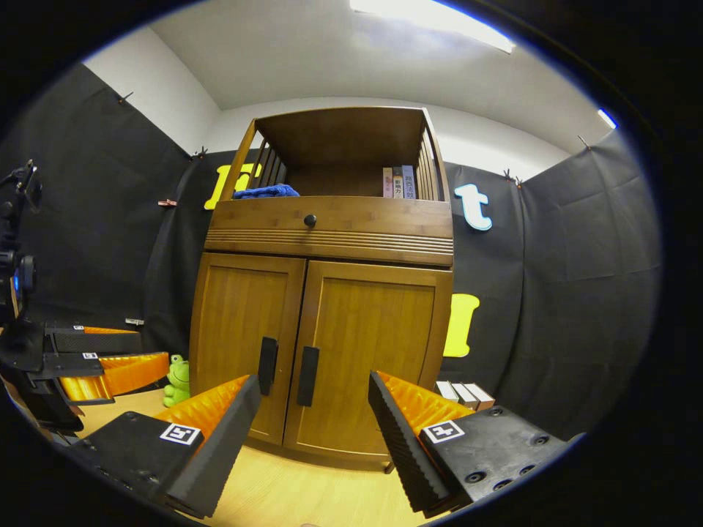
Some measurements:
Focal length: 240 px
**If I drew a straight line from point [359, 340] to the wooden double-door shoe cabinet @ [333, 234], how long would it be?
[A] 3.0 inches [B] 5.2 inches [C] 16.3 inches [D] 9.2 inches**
[D]

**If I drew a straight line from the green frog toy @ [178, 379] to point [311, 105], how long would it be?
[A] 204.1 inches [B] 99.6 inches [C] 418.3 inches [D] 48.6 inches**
[B]

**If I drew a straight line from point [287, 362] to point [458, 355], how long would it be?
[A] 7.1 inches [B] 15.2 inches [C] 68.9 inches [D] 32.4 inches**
[D]

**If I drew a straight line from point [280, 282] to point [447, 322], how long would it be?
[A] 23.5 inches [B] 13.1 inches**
[B]

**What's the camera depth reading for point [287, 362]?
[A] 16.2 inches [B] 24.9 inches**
[A]

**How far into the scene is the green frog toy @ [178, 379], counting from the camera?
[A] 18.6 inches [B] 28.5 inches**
[A]

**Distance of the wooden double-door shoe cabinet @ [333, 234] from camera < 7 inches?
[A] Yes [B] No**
[B]

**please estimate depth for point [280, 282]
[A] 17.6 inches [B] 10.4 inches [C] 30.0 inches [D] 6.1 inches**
[A]

